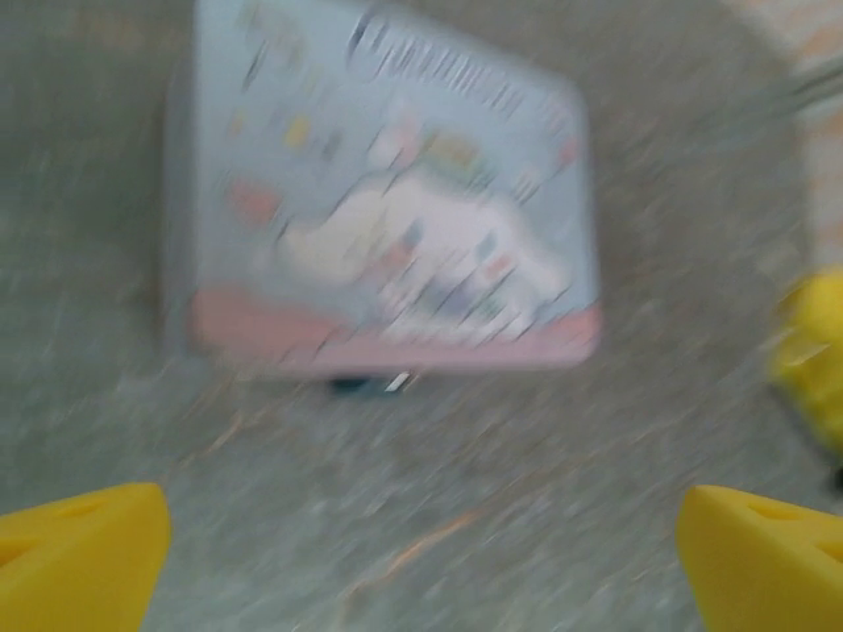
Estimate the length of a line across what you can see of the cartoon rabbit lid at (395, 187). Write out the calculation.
Physical size ≈ 18.5 cm
Edges: (166, 187), (589, 187)
Size in pixels = 589 - 166 = 423 px
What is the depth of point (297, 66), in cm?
16.3
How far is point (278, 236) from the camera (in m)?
0.154
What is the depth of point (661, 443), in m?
0.385
